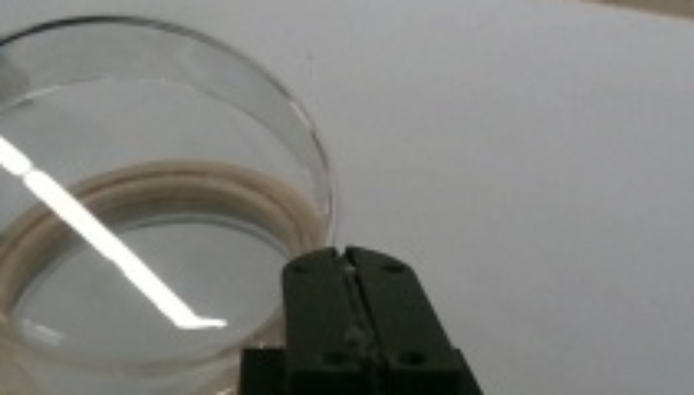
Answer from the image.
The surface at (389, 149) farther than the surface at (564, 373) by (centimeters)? 10.1 cm
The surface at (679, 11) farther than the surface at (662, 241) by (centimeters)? 158.8 cm
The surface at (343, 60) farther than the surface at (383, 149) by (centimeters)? 6.6 cm
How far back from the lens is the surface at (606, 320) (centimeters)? 25.3 cm
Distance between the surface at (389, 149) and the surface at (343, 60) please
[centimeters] 8.7 cm
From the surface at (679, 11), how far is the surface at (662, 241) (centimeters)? 179.1 cm
